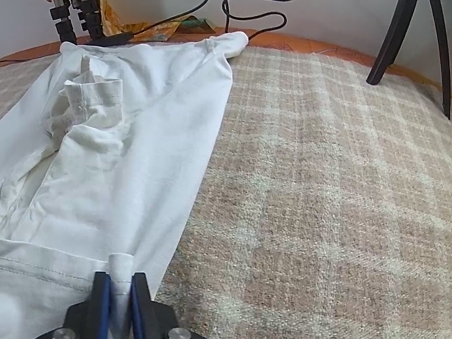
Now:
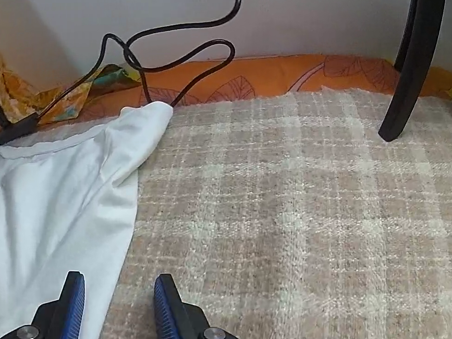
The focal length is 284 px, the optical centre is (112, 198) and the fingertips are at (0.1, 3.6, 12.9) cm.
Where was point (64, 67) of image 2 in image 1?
[155, 10]
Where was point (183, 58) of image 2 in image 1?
[254, 17]
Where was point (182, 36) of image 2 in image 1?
[258, 3]
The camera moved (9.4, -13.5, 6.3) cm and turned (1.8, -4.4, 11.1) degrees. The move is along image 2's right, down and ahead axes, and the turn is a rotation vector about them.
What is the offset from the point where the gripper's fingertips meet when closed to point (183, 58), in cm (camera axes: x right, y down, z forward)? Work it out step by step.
Match in image 1: (254, 17)
Lens distortion: too large to triangulate
Depth ≈ 23.9 cm
Right of the camera ≈ 6.7 cm
Down from the camera ≈ -13.3 cm
From the fingertips = (right, down, depth) − fingertips = (6.7, -13.3, 23.9) − (0.1, 3.6, 12.9) = (6.6, -16.9, 11.0) cm
Would the fingertips close on that exact spot? no
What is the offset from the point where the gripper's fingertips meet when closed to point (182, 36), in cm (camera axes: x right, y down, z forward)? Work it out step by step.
Match in image 1: (258, 3)
Lens distortion: too large to triangulate
Depth ≈ 23.2 cm
Right of the camera ≈ 6.7 cm
Down from the camera ≈ -15.5 cm
From the fingertips = (right, down, depth) − fingertips = (6.7, -15.5, 23.2) − (0.1, 3.6, 12.9) = (6.6, -19.1, 10.3) cm
Would the fingertips close on that exact spot? no
